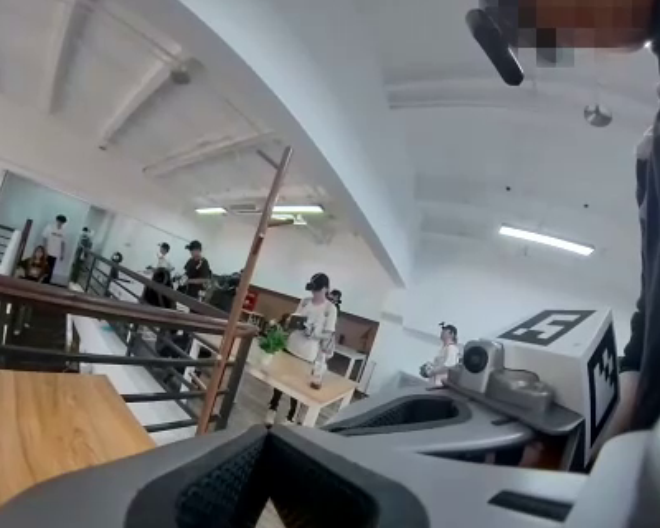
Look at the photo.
The point at (175, 193) or the point at (144, 109), which one's closer?
=> point at (144, 109)
The point at (66, 320) closer than the point at (373, 114)?
=> Nope
Relative to the point at (319, 139), how far back does the point at (155, 172) sit (m)? Just the number.
=> 2.71
What's the range from the camera to the point at (312, 195) (m)? Just the number.
=> 3.91
Not the pixel distance, the real one: how far is the point at (175, 193) from the point at (155, 172) (m)? Just the number.
=> 0.94
For the log: distance between the point at (373, 114) and the point at (144, 109) (m)? Just the number.
=> 3.29
How far is the point at (319, 139) from the point at (66, 320) (m)? Just the number.
=> 4.74
